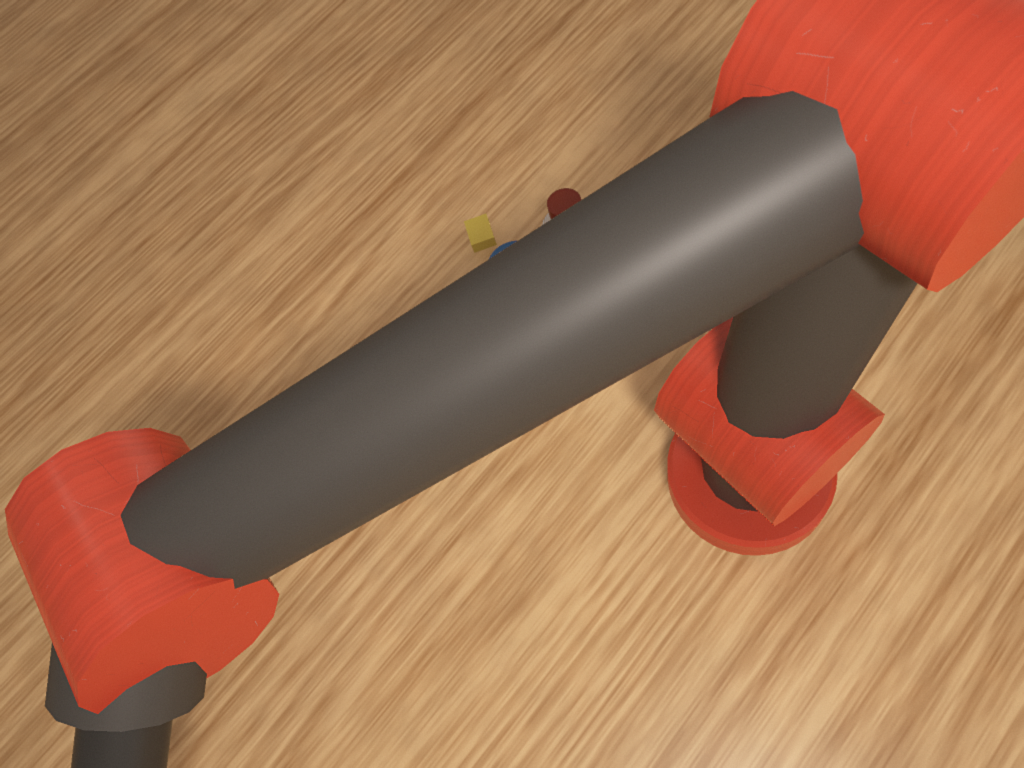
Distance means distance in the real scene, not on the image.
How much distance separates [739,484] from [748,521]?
4.17 inches

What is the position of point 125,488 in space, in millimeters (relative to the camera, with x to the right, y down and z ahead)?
(-190, 51, 360)

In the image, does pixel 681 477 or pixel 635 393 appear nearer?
pixel 681 477

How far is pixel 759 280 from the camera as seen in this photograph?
0.281 metres

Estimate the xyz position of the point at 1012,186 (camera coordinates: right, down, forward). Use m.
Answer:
(0.169, -0.067, 0.247)

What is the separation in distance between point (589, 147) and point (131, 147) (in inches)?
23.67

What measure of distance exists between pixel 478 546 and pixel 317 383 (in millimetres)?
340

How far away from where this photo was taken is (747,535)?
55.5cm

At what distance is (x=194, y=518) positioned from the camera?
0.332 metres

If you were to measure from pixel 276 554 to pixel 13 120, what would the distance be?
3.316 ft

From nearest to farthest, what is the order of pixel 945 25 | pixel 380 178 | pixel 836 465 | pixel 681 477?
pixel 945 25
pixel 836 465
pixel 681 477
pixel 380 178

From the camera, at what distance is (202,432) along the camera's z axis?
0.736 meters

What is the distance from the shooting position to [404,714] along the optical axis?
0.581 meters

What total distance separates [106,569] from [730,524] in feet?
1.377

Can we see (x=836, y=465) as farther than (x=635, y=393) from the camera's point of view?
No

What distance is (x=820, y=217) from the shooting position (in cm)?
26.5

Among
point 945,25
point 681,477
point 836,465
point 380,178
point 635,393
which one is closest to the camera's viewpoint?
point 945,25

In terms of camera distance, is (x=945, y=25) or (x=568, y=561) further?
(x=568, y=561)

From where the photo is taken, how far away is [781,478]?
1.436 feet

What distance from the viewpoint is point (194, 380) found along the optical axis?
2.515 feet

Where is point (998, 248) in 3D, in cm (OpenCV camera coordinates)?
(43.4, -12.1, 65.2)

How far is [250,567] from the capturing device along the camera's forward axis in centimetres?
34.3

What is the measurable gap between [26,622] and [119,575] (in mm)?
468
